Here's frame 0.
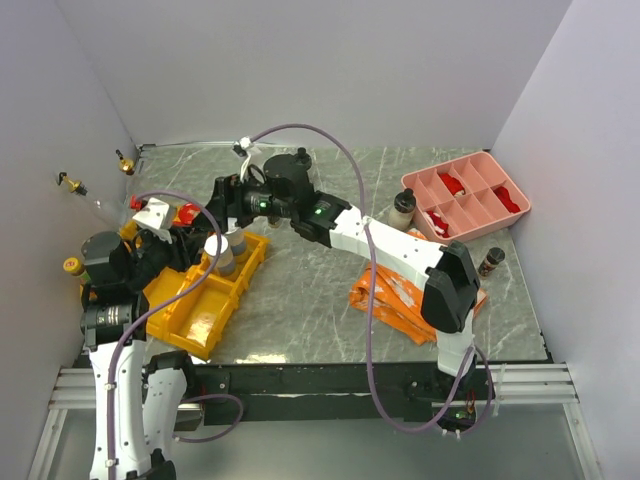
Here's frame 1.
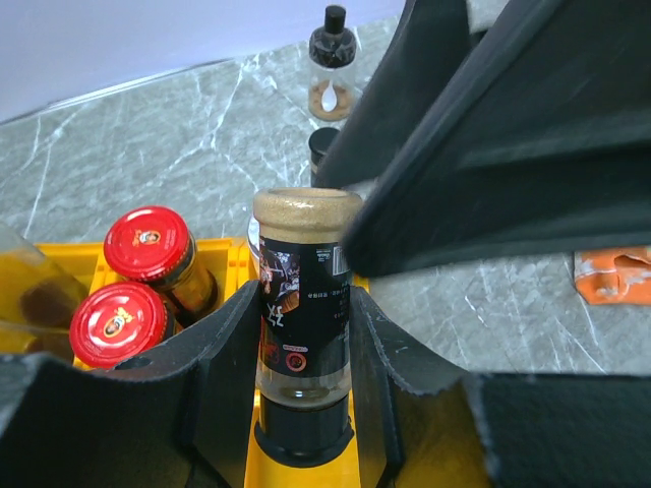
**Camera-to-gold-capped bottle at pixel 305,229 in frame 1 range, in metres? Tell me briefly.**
About 0.130m.

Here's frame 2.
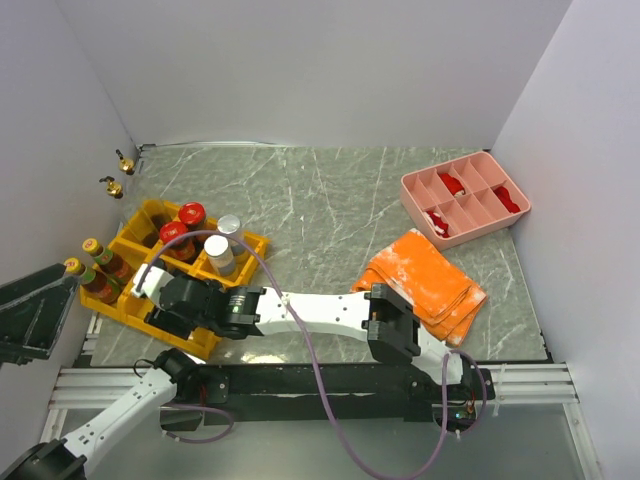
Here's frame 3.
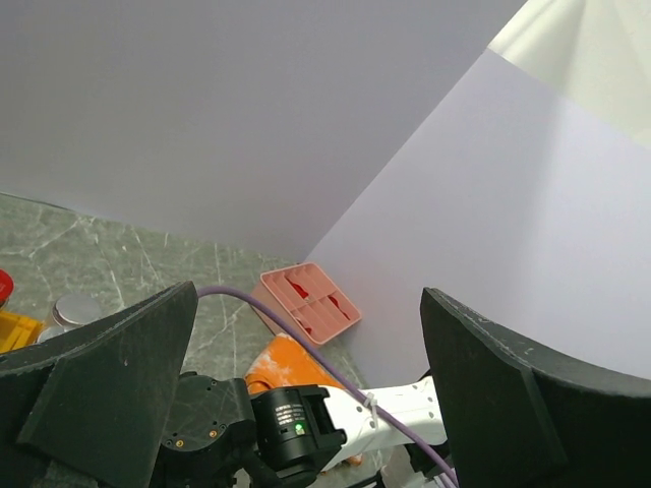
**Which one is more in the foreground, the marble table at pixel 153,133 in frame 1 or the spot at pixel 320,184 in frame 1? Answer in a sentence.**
It looks like the spot at pixel 320,184 in frame 1 is nearer.

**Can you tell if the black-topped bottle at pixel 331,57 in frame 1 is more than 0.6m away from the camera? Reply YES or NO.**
NO

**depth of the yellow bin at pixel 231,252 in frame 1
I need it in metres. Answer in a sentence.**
I'd say 0.379m.

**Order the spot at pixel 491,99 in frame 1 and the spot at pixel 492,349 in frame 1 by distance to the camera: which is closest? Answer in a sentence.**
That would be the spot at pixel 491,99 in frame 1.

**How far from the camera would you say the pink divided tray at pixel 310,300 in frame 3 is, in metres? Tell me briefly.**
1.123m, roughly.

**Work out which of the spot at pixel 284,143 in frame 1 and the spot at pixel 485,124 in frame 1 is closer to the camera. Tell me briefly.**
Going with the spot at pixel 485,124 in frame 1.

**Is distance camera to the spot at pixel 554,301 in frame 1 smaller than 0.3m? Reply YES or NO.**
NO

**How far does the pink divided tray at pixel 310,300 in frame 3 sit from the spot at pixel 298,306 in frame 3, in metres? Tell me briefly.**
0.068m

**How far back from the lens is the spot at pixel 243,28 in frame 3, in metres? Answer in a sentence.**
The camera is 0.787m from the spot at pixel 243,28 in frame 3.

